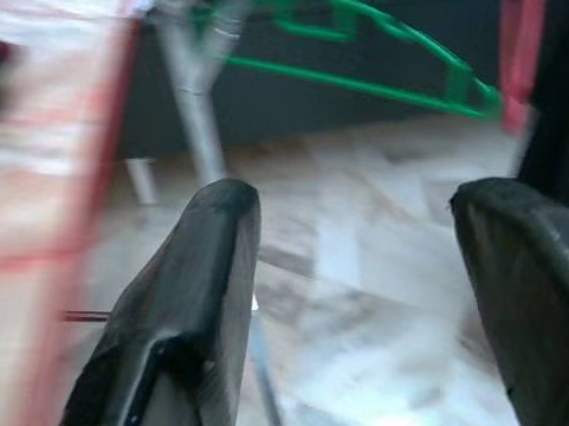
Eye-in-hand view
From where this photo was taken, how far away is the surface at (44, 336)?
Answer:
15.7 cm or so.
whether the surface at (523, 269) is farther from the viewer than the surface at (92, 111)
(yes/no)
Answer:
No
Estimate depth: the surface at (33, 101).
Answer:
It's roughly 32.3 cm from the lens.
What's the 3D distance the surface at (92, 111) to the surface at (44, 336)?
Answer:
I get 18.8 cm.
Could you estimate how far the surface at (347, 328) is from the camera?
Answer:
Roughly 111.9 cm from the viewpoint.
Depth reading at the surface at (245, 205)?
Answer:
The surface at (245, 205) sits about 8.0 cm away.
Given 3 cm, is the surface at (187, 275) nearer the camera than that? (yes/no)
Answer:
No
